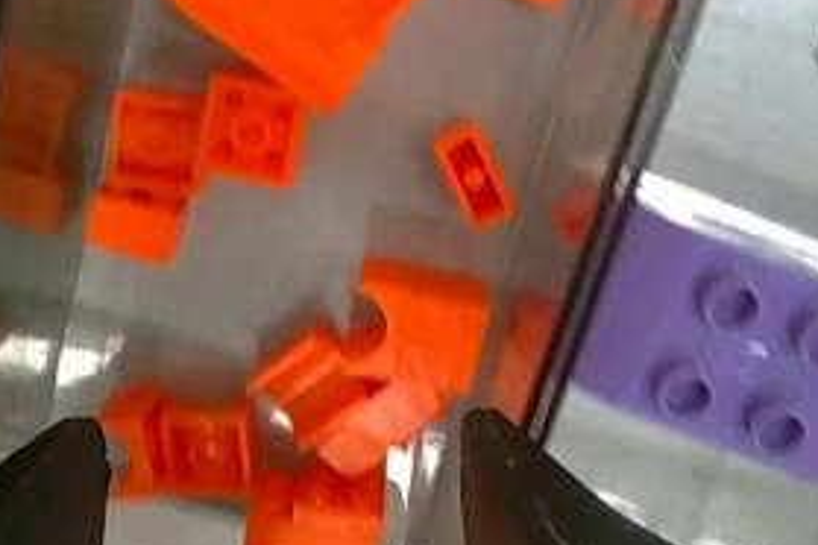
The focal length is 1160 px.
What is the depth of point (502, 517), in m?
0.112
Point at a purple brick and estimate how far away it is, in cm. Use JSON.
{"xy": [722, 341], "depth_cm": 18.1}
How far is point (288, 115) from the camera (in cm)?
18.5
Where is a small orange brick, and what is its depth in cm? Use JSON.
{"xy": [464, 150], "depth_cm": 18.9}
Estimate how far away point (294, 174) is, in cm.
18.6
